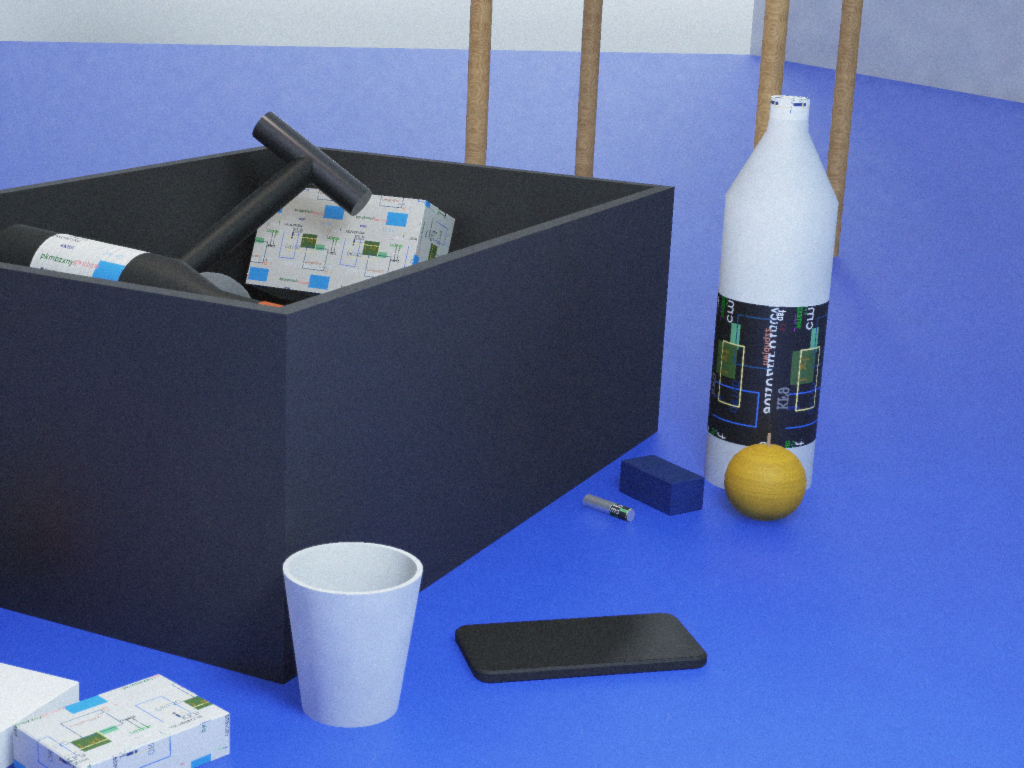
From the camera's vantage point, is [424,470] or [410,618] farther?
[424,470]

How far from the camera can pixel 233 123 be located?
353.7cm

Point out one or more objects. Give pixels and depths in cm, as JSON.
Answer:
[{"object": "phone", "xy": [578, 647], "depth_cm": 101.0}, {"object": "box", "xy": [343, 243], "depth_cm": 146.5}]

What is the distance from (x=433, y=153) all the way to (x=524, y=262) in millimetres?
2082

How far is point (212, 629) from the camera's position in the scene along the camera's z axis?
976 mm

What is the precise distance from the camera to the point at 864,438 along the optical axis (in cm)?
149.2

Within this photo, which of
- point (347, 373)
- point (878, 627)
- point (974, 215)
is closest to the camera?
point (347, 373)

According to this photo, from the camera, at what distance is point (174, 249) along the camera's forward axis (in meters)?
1.442

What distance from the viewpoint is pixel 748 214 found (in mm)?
1277

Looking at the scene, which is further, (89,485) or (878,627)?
(878,627)

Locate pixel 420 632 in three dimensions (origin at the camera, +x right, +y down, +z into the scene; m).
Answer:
(-0.057, 0.156, 1.041)

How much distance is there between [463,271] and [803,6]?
16.956ft

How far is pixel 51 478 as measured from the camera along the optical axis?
1006mm

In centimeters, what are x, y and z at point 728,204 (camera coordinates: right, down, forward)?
(16.9, -14.0, 129.8)

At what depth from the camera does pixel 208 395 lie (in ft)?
3.081

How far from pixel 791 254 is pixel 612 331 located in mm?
162

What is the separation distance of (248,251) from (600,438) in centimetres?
40.4

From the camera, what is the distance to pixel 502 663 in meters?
0.983
